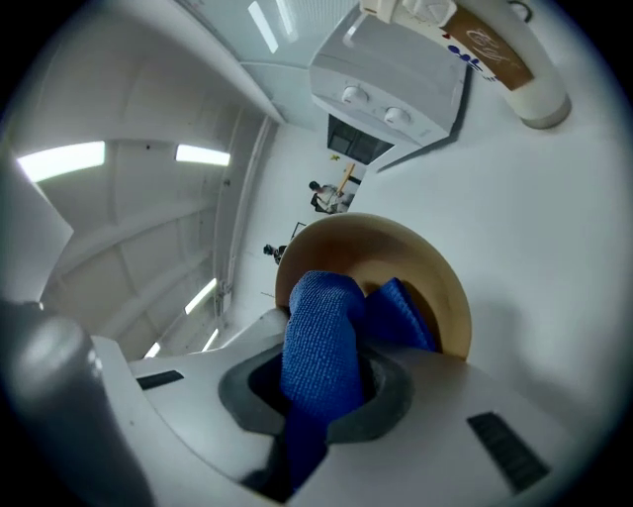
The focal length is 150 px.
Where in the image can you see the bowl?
(436, 287)

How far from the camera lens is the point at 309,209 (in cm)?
365.6

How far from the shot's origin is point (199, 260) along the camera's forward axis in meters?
3.60

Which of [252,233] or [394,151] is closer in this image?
[394,151]

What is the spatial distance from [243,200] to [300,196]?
147.9 centimetres

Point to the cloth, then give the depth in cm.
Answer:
(317, 296), 8.1 cm

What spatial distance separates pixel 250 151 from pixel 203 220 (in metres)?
2.10

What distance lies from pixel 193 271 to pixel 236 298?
2147 millimetres

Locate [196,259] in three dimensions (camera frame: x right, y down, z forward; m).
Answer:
(-3.457, 0.155, 3.486)

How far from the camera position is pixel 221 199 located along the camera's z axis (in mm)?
3320

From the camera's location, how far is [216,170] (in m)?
2.86

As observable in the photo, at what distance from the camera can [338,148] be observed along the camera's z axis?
450 millimetres

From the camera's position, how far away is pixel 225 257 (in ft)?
13.29

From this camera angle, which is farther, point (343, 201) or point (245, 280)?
point (245, 280)

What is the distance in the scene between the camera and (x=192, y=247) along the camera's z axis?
3187 millimetres

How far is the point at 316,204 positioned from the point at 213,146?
2.60 meters

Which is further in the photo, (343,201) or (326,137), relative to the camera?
(343,201)

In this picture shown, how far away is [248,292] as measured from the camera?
5.04 metres

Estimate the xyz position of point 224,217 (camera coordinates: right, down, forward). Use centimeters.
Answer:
(-258.2, -99.5, 356.5)
